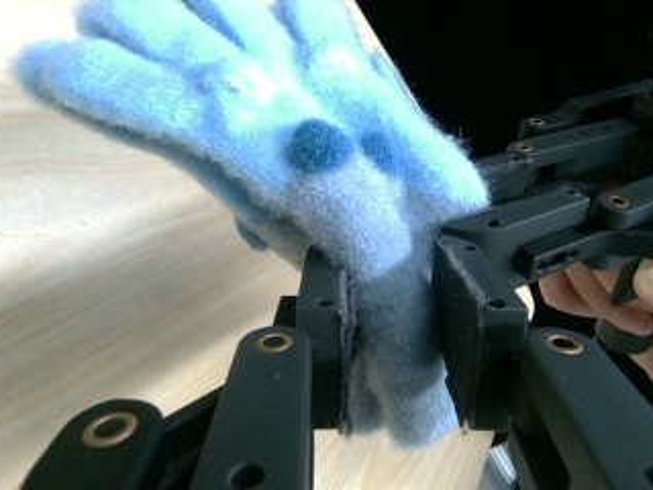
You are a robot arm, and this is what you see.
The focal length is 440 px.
Depth of the glove near 278,121 from the viewer?
=> 0.087m
Camera distance of the spot at 235,129?
=> 0.084m
How much greater is the camera distance to the spot at 407,60 than to the spot at 96,378?
=> 0.376m
how much farther is the spot at 490,215 compared to the spot at 331,333
=> 0.025m
What depth does the camera see the spot at 29,288 at?
=> 0.157m
Find the distance between the glove near 278,121 and the spot at 235,129.
=> 0.008m
